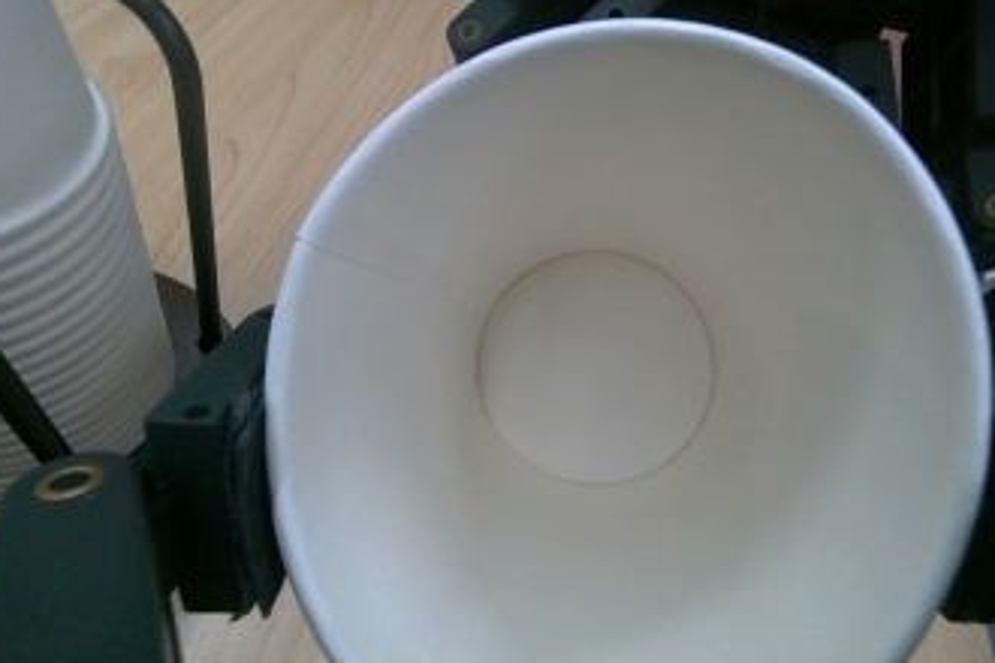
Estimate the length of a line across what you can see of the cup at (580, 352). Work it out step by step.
True span ~ 7.0 cm
Endpoints: (269, 352), (987, 352)
Apparent span = 987 - 269 = 718 px
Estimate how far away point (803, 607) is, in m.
0.07
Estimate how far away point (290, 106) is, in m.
0.33
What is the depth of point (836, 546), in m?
0.07
